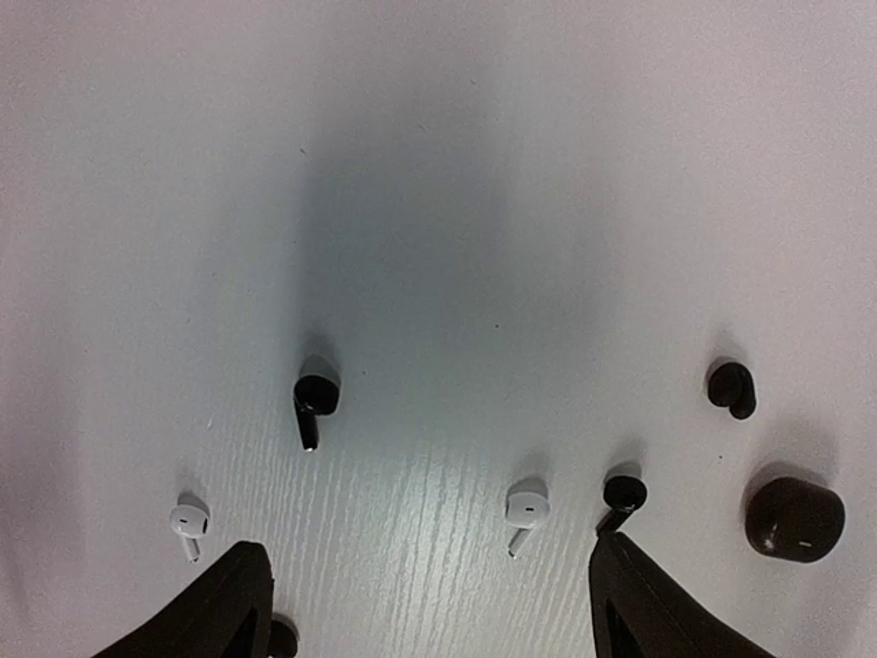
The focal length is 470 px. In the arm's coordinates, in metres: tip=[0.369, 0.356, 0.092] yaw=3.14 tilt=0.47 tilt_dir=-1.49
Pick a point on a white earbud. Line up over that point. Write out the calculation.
White earbud: at (189, 521)
Where the gripper would land: (435, 459)
Offset right in the picture ~ -0.113 m
Offset up in the picture ~ -0.033 m
Picture right, in the arm's axes = (cos(yaw), sin(yaw)) = (cos(3.14), sin(3.14)) = (-1.000, 0.002)
Picture up, in the arm's axes = (-sin(yaw), cos(yaw)) = (-0.002, -1.000)
Move = offset right * picture right + offset up * picture up = -0.113 * (-1.000, 0.002) + (-0.033) * (-0.002, -1.000) = (0.113, 0.033) m
Target = tip + move = (0.369, 0.356) + (0.113, 0.033) = (0.482, 0.389) m
Length of the move = sqrt(0.113**2 + 0.033**2) = 0.118 m
Already lined up (within 0.02 m)? 0.118 >= 0.02, so no
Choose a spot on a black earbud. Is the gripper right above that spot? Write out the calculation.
Black earbud: at (732, 387)
Where the gripper would land: (435, 459)
Offset right in the picture ~ 0.128 m
Offset up in the picture ~ 0.025 m
Picture right, in the arm's axes = (cos(yaw), sin(yaw)) = (cos(3.14), sin(3.14)) = (-1.000, 0.002)
Picture up, in the arm's axes = (-sin(yaw), cos(yaw)) = (-0.002, -1.000)
Move = offset right * picture right + offset up * picture up = 0.128 * (-1.000, 0.002) + 0.025 * (-0.002, -1.000) = (-0.128, -0.025) m
Target = tip + move = (0.369, 0.356) + (-0.128, -0.025) = (0.241, 0.331) m
Length of the move = sqrt((-0.128)**2 + (-0.025)**2) = 0.130 m
Lined up (within 0.02 m)? 0.130 >= 0.02, so no
